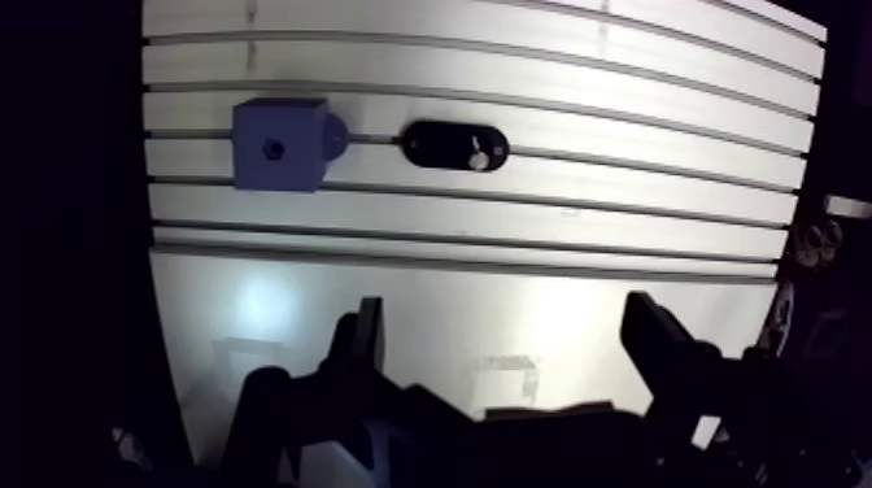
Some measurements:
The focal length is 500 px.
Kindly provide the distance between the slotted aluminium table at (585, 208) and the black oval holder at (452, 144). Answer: 165 mm
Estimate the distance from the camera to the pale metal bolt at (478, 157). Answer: 434 mm
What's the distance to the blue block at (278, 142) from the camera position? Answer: 414 mm
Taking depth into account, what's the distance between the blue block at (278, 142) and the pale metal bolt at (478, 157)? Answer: 176 mm
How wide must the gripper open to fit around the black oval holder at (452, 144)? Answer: 45 mm
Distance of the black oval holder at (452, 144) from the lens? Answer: 471 mm
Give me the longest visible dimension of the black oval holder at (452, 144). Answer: 107 mm
